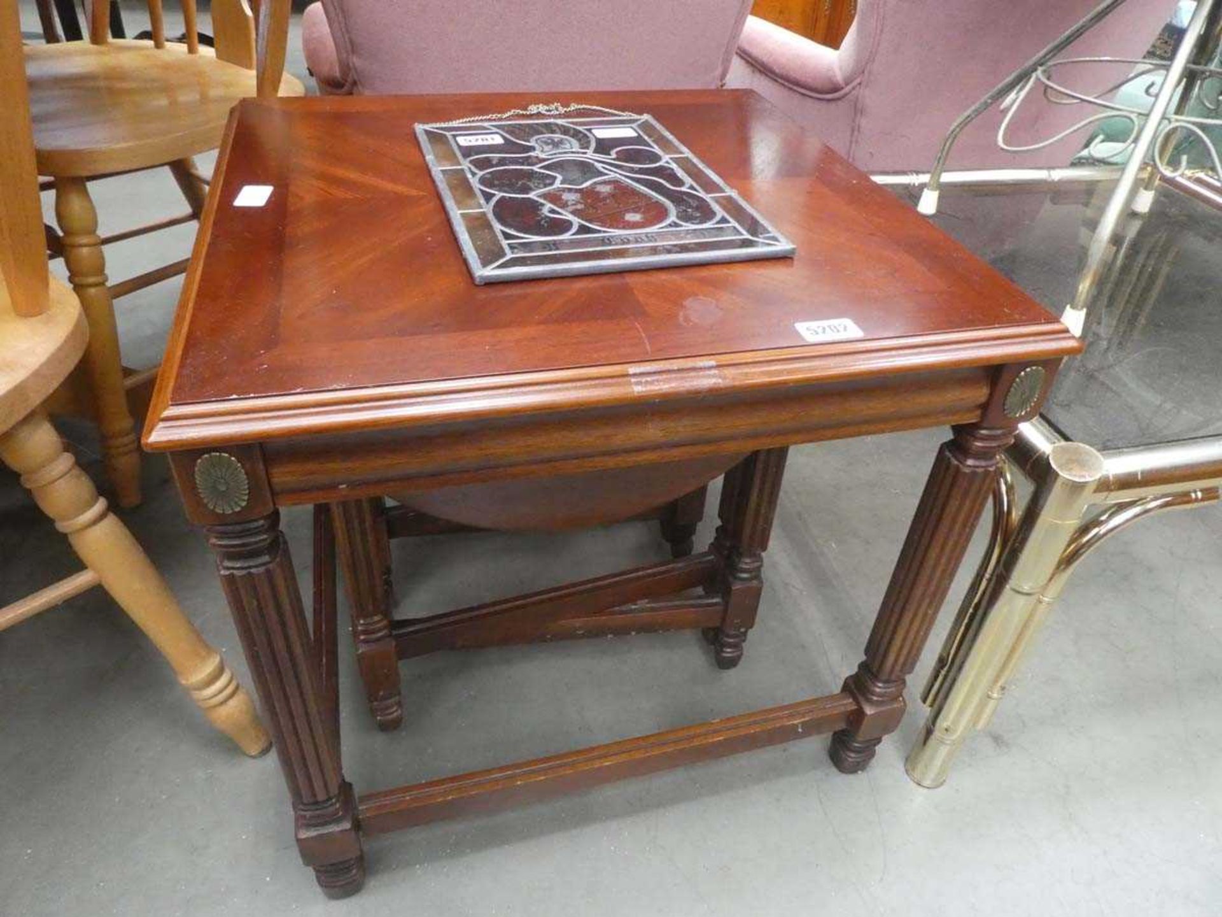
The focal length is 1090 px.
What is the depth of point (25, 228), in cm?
82.9
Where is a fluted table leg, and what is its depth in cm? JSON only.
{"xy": [919, 587], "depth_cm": 95.0}
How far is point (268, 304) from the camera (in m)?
0.718
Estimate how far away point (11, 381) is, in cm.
81.5
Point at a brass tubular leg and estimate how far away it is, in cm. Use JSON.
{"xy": [1007, 604], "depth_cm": 93.8}
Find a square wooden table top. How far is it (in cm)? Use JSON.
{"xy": [577, 340], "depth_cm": 70.8}
